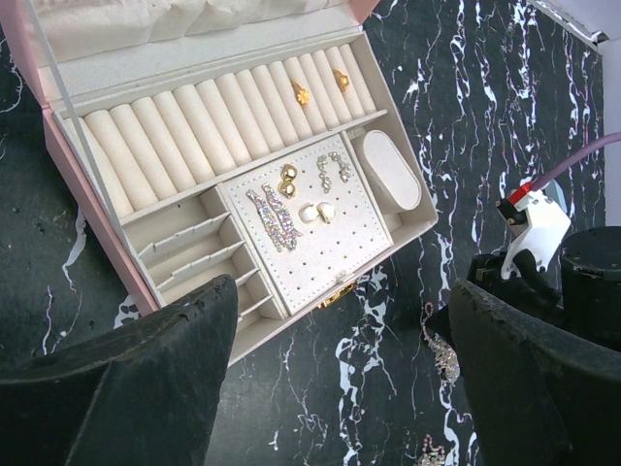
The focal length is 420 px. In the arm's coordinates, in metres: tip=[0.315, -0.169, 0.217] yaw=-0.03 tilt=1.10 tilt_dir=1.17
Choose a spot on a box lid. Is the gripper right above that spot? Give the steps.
Box lid: pixel (140, 39)
Spot straight below the gripper: (187, 282)
Gap right in the picture ≈ -0.055 m
Gap up in the picture ≈ 0.131 m
Picture right, in the arm's axes = (cos(yaw), sin(yaw)) = (cos(-0.03), sin(-0.03)) = (1.000, -0.030)
Picture up, in the arm's axes = (-sin(yaw), cos(yaw)) = (0.030, 1.000)
Move = gap right * picture right + gap up * picture up = -0.055 * (1.000, -0.030) + 0.131 * (0.030, 1.000) = (-0.051, 0.133) m
Target = tip + move = (0.315, -0.169) + (-0.051, 0.133) = (0.264, -0.036) m
Distance to move = sqrt((-0.051)^2 + 0.133^2) = 0.142 m
Lined up (within 0.02 m)? 0.142 >= 0.02, so no
